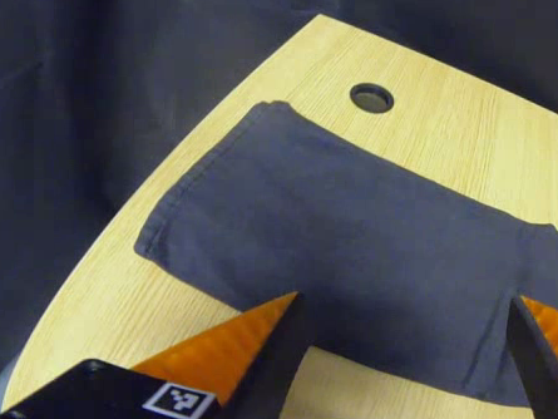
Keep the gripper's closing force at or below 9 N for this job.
dist the point at [331, 176] to the point at pixel [365, 242] (cm)?

around 8.3 centimeters

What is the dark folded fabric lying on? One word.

Table

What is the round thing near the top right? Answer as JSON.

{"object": "dark-rimmed round hole"}

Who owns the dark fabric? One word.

Unknown

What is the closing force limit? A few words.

9 N at most

